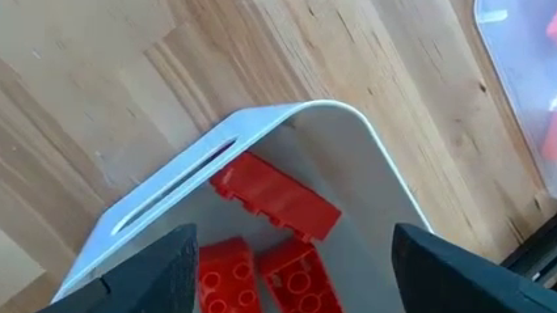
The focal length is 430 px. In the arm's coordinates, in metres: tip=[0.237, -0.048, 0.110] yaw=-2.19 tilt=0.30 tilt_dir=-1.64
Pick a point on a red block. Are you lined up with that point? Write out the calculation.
Red block: at (291, 266)
Where the gripper would land: (228, 168)
Gap right in the image ≈ 0.035 m
Gap up in the image ≈ -0.058 m
Image right, in the arm's axes = (cos(yaw), sin(yaw)) = (cos(-2.19), sin(-2.19)) = (-0.580, -0.814)
Image up, in the arm's axes = (-sin(yaw), cos(yaw)) = (0.814, -0.580)
Move = gap right × image right + gap up × image up = 0.035 × (-0.580, -0.814) + (-0.058) × (0.814, -0.580) = (-0.068, 0.005) m
Goal = tip + move = (0.237, -0.048) + (-0.068, 0.005) = (0.169, -0.043) m
Distance to move = √((-0.068)² + 0.005²) = 0.068 m
Lined up (within 0.02 m)? 0.068 ≥ 0.02, so no
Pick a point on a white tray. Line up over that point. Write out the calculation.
White tray: at (313, 136)
Where the gripper would land: (228, 168)
Gap right in the image ≈ 0.049 m
Gap up in the image ≈ 0.012 m
Image right, in the arm's axes = (cos(yaw), sin(yaw)) = (cos(-2.19), sin(-2.19)) = (-0.580, -0.814)
Image up, in the arm's axes = (-sin(yaw), cos(yaw)) = (0.814, -0.580)
Move = gap right × image right + gap up × image up = 0.049 × (-0.580, -0.814) + 0.012 × (0.814, -0.580) = (-0.019, -0.047) m
Goal = tip + move = (0.237, -0.048) + (-0.019, -0.047) = (0.218, -0.095) m
Distance to move = √((-0.019)² + (-0.047)²) = 0.051 m
Lined up already (within 0.02 m)? 0.051 ≥ 0.02, so no
